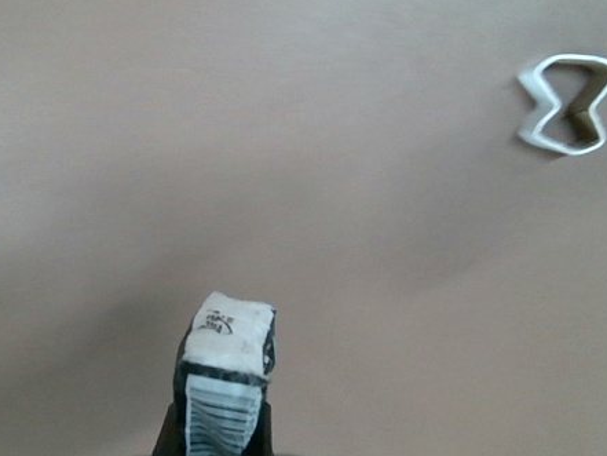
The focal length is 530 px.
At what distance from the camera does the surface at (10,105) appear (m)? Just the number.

0.279

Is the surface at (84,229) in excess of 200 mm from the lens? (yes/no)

yes

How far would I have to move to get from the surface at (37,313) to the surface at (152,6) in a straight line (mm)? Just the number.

191

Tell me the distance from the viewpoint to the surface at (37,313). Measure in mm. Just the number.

310

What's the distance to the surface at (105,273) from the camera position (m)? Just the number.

0.307

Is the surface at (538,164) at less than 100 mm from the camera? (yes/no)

no

